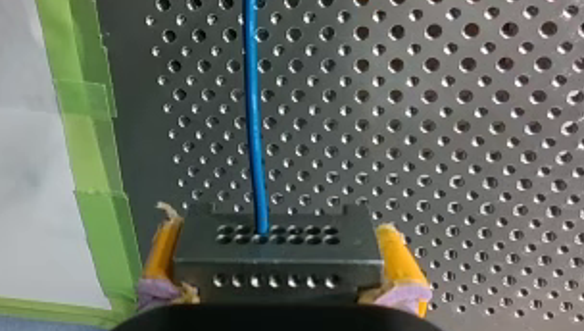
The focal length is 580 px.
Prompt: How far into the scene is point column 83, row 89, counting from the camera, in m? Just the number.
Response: 0.381

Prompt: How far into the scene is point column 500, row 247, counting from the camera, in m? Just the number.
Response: 0.389

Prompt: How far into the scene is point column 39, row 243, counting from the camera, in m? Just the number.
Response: 0.467

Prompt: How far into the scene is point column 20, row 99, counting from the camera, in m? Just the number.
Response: 0.396

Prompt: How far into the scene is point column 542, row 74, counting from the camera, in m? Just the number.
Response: 0.321

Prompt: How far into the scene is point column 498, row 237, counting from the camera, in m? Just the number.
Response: 0.383

